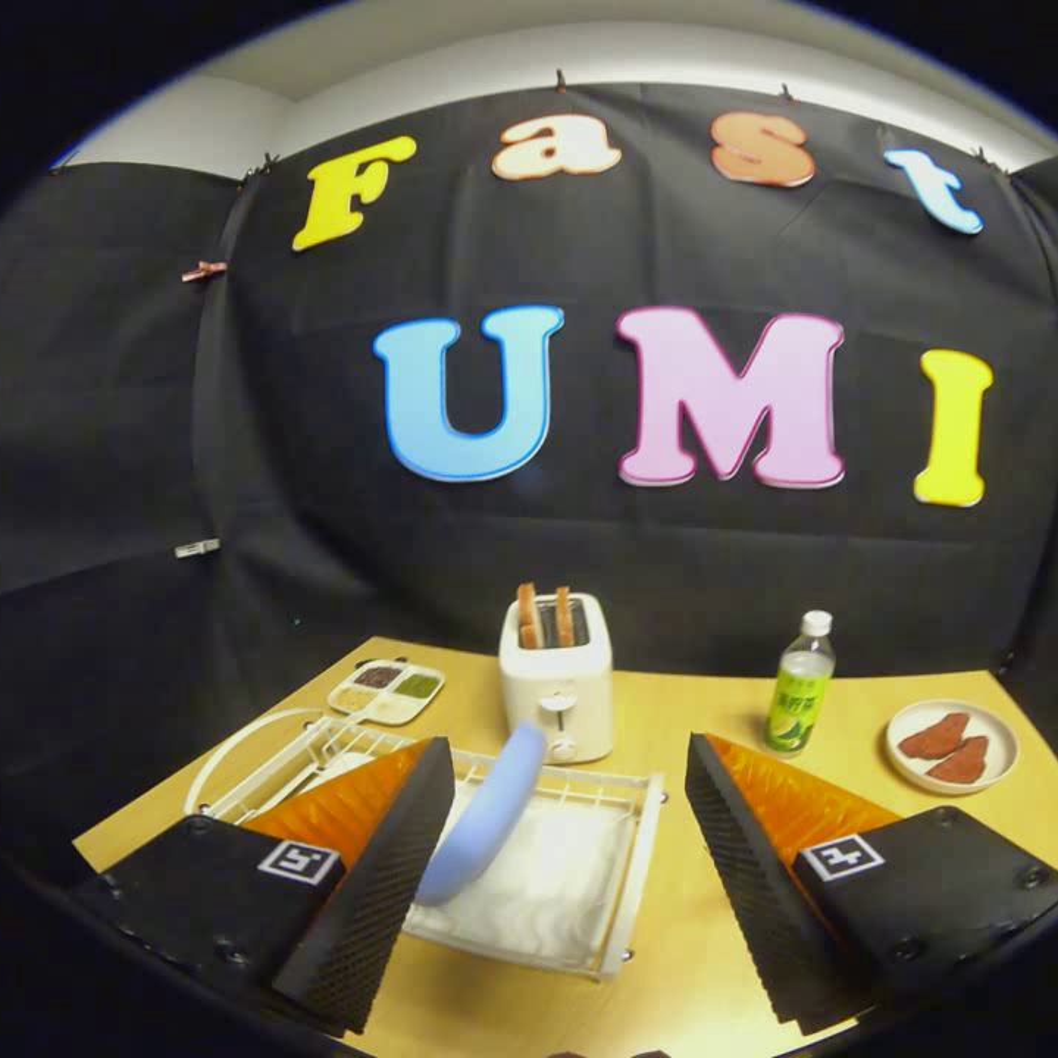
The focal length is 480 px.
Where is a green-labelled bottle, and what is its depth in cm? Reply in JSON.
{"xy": [801, 685], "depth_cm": 45.5}
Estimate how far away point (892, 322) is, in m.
0.555
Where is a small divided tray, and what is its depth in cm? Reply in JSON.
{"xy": [387, 691], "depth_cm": 60.6}
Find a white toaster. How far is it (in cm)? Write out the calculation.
Position in the image: (556, 679)
Edge pixels: (503, 686), (612, 673)
Apparent size = √((612 - 503)² + (686 - 673)²) = 110 px
True size ≈ 11.1 cm
Distance = focal length × true size / apparent size = 480 × 11.1 / 110 = 48.4 cm
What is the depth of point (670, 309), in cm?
59.4
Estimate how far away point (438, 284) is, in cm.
61.0
